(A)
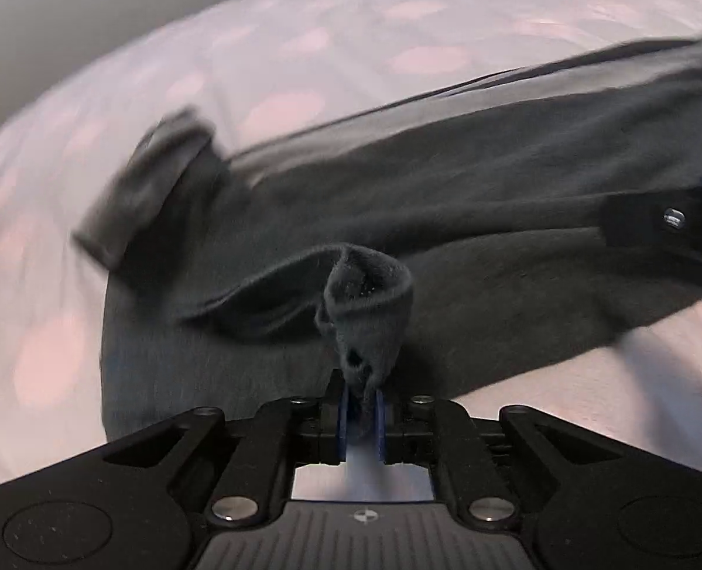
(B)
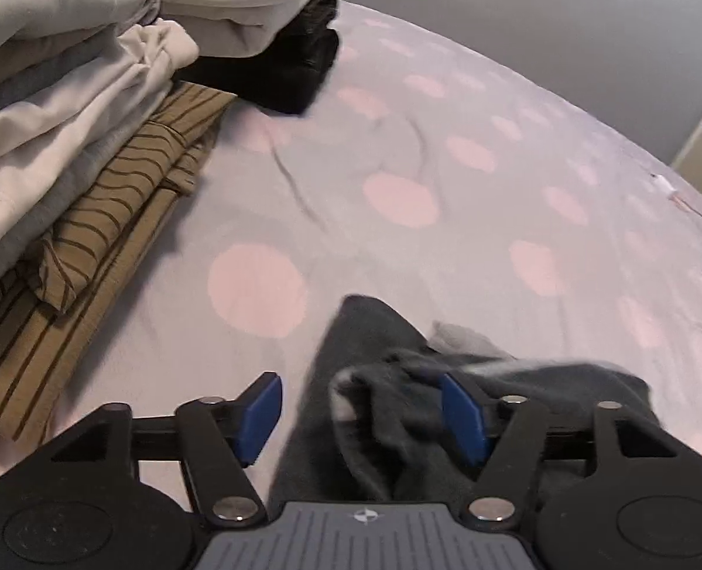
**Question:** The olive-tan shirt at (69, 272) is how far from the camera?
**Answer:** 6.7 in or so.

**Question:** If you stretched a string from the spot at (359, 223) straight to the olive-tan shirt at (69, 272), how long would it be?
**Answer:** They're about 9.1 in apart.

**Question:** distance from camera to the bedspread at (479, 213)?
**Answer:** Approximately 16.5 in.

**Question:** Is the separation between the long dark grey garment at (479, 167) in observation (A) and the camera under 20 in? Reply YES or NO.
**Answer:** YES

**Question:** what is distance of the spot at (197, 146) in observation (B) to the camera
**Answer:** Around 10.7 in.

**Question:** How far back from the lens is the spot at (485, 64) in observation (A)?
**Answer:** Estimated at 13.6 in.

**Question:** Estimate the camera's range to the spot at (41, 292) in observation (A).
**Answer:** About 10.8 in.

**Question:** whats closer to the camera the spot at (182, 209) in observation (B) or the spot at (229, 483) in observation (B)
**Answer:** The spot at (229, 483) in observation (B) is in front.

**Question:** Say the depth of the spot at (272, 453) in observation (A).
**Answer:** That's 3.1 in.

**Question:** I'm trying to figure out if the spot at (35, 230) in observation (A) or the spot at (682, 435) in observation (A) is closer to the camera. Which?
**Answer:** The spot at (682, 435) in observation (A) is nearer the lens.

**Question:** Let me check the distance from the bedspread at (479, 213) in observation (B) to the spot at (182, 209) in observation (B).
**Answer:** Best guess: 11.0 in.

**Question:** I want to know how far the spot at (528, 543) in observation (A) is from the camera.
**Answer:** The camera is 2.0 in from the spot at (528, 543) in observation (A).

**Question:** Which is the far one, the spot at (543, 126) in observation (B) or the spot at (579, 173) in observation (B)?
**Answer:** The spot at (543, 126) in observation (B) is farther.

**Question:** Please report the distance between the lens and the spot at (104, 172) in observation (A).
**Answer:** Roughly 14.3 in from the viewpoint.

